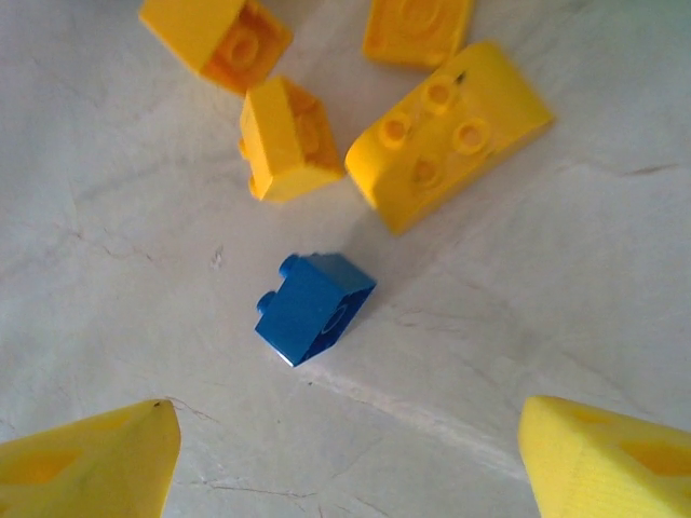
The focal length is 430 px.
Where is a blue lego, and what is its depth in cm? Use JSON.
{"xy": [315, 307], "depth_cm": 13.2}
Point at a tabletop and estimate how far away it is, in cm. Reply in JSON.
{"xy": [130, 270], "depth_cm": 20.6}
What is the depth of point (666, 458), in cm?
7.0
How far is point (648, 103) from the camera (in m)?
0.122
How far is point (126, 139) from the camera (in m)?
0.203
